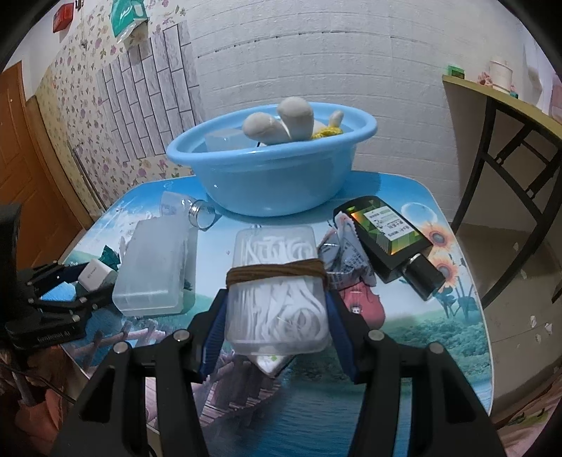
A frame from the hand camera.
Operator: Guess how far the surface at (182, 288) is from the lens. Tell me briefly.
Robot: Depth: 17.4 cm.
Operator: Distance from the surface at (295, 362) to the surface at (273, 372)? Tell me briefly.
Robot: Just about 2.4 cm.
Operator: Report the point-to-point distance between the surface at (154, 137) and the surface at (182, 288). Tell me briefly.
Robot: Just about 98.0 cm.
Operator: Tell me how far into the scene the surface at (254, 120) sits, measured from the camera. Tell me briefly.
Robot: Somewhere near 13.4 cm.
